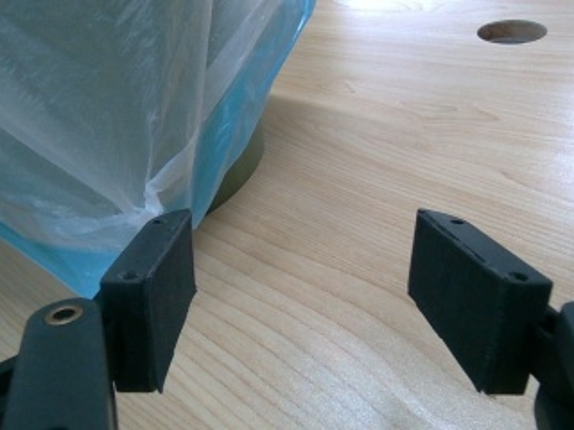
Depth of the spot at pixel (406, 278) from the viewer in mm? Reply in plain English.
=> The picture puts the spot at pixel (406, 278) at a depth of 174mm.
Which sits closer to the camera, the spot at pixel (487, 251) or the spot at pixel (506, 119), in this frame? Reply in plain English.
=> Between the spot at pixel (487, 251) and the spot at pixel (506, 119), the lens is nearest to the spot at pixel (487, 251).
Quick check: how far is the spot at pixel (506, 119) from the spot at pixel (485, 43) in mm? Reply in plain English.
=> The actual distance between the spot at pixel (506, 119) and the spot at pixel (485, 43) is close to 110mm.
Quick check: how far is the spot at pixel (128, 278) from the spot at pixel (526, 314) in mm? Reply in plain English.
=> From the spot at pixel (128, 278) to the spot at pixel (526, 314) it is 73mm.
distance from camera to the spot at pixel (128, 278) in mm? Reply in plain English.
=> The distance from the camera to the spot at pixel (128, 278) is 71mm.
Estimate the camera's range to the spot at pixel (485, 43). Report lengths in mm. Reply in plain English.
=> Seen from the camera, the spot at pixel (485, 43) lies at a depth of 318mm.
